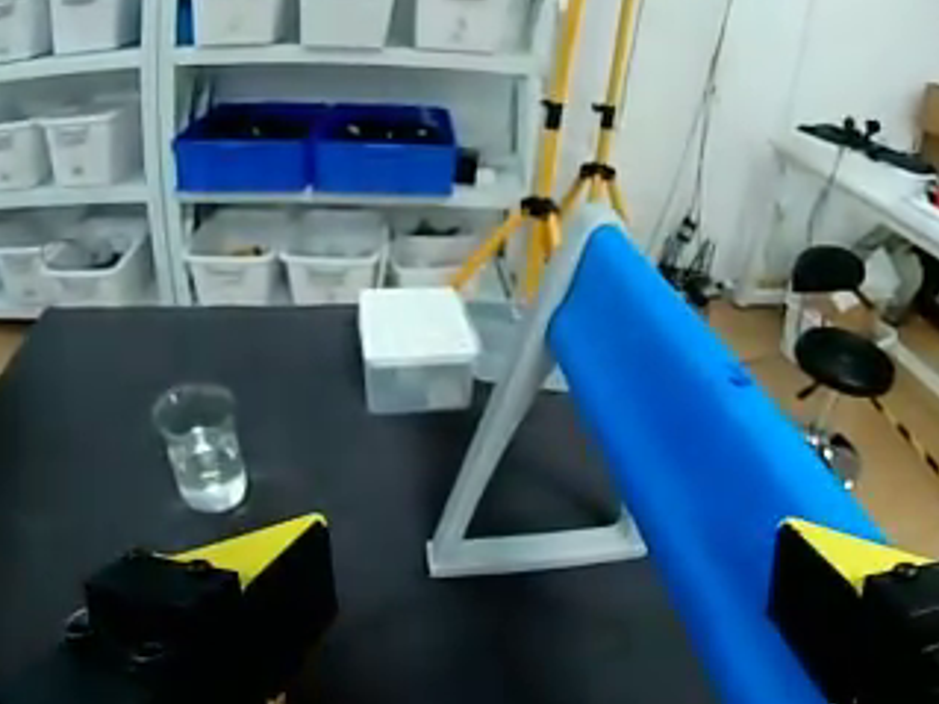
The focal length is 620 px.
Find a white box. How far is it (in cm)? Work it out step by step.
Location: (416, 328)
Endpoints: (363, 352), (478, 352)
Size in pixels = 478 - 363 = 115 px
True size ≈ 10.3 cm
Distance = focal length · true size / size in pixels = 620 · 10.3 / 115 = 55.5 cm
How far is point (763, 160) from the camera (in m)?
2.690
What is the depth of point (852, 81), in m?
2.604
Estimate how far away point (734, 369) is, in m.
0.200
